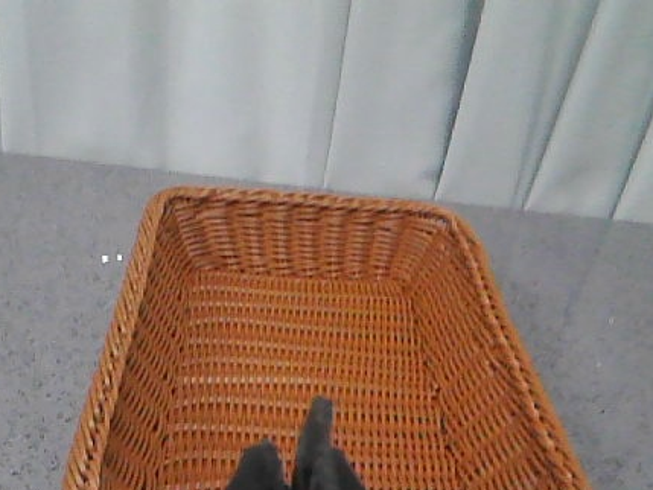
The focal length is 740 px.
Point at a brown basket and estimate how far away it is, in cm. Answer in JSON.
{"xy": [125, 388], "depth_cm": 40.3}
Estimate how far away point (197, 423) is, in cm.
44.1
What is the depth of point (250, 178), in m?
0.752
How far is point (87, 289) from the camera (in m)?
0.563
